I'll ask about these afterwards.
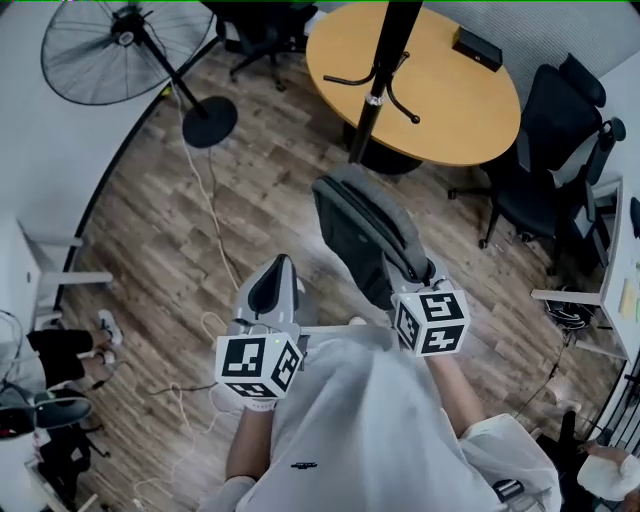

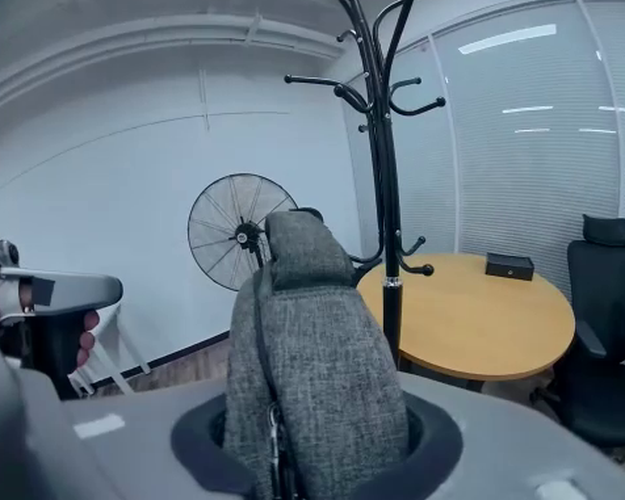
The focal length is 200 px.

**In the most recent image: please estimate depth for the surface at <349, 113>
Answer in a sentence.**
I'd say 1.80 metres.

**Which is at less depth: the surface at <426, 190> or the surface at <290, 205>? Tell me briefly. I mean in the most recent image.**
Should be the surface at <290, 205>.

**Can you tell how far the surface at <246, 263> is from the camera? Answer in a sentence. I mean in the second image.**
Its depth is about 1.31 metres.

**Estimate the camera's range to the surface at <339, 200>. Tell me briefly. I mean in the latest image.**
2.07 metres or so.

